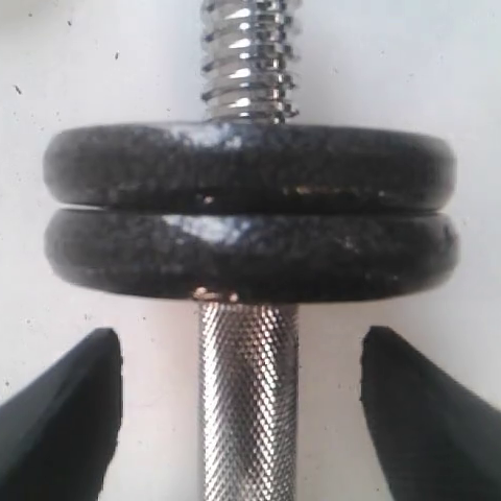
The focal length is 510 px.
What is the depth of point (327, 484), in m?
0.172
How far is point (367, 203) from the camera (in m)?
0.086
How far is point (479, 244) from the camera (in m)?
0.170
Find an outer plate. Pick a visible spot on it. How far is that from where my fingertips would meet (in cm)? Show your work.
Where the fingertips would meet: at (242, 364), depth ≈ 12.0 cm
Outer plate: at (219, 167), depth ≈ 8.2 cm
Ahead = object depth - fingertip depth = 8.2 - 12.0 = -3.8 cm
Right of the fingertips ≈ -0.4 cm
Down from the fingertips ≈ -4.1 cm
Total distance = sqrt(ahead^2 + right^2 + down^2) = sqrt((-3.8)^2 + (-0.4)^2 + (-4.1)^2) = 5.6 cm
